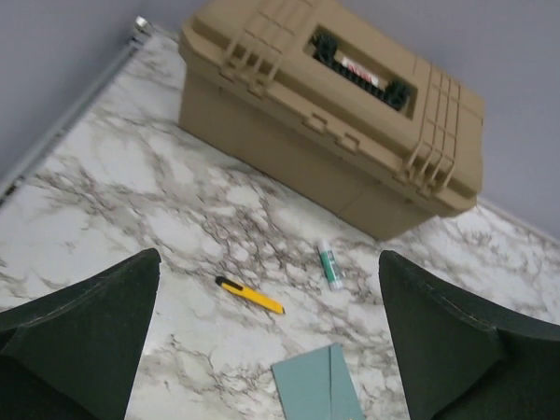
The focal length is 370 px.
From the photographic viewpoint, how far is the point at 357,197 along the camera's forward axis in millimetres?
569

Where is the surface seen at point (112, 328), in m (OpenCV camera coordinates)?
(-0.049, 0.035, 0.108)

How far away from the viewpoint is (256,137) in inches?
21.54

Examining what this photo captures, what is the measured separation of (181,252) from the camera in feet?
1.664

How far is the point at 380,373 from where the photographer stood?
0.536 meters

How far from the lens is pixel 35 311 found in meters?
0.086

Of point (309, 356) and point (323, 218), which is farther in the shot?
point (323, 218)

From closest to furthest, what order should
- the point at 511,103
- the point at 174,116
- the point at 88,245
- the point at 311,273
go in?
the point at 88,245 < the point at 311,273 < the point at 174,116 < the point at 511,103

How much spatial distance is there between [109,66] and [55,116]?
0.460ft

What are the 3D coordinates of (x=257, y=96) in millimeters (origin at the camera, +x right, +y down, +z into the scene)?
(-28, -141, 457)

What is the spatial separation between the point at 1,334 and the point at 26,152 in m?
0.528

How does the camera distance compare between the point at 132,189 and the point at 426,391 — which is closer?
the point at 426,391

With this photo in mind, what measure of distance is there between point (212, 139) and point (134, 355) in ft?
1.625

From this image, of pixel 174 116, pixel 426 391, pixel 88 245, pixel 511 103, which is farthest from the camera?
pixel 511 103

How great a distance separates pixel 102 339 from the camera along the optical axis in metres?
0.102

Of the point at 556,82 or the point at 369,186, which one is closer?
the point at 369,186

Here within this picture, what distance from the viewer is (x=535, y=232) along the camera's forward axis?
2.795ft

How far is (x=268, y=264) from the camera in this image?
548 millimetres

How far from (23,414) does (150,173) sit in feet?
1.643

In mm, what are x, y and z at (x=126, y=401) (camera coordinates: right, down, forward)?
(-50, 63, 119)

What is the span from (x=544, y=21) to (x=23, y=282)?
0.790 m

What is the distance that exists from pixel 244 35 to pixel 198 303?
33.8cm

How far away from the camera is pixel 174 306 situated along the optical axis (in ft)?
1.545
